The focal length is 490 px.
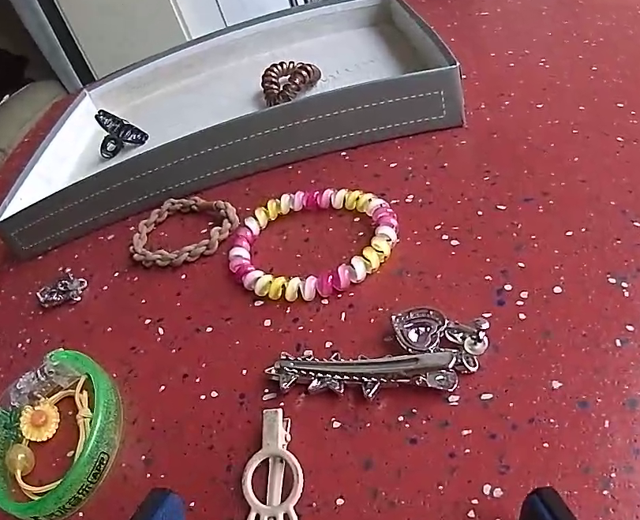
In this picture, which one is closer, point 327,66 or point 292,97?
point 292,97

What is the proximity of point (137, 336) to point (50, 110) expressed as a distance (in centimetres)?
50.8

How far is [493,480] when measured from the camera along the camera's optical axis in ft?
0.398

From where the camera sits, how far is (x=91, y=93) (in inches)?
16.38

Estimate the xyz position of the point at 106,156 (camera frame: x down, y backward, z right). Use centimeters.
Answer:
(-8.4, -33.8, -15.9)

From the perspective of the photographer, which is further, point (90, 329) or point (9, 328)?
point (9, 328)

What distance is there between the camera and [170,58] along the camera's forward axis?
0.407 metres

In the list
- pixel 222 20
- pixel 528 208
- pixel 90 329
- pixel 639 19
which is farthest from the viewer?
pixel 222 20

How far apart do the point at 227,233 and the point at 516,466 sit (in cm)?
16.1

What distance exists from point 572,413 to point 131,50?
1157 millimetres

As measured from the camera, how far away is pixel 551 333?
15.0 cm

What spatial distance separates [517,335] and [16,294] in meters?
0.282

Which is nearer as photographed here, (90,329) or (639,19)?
(90,329)

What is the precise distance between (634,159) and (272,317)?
0.623ft

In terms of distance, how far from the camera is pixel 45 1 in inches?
35.13

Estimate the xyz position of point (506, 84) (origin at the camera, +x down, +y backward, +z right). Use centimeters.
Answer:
(-11.5, -27.6, 11.2)

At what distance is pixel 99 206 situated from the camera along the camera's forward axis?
0.870ft

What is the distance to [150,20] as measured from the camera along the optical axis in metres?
0.955

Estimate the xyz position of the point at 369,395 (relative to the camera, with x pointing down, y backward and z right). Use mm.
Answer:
(42, -146, 15)

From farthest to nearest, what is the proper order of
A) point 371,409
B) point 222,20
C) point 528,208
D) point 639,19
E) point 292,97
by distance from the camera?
point 222,20 → point 639,19 → point 292,97 → point 528,208 → point 371,409

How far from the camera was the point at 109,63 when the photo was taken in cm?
102.6

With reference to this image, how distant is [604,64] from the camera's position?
281 mm

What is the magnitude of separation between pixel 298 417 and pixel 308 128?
0.496 ft
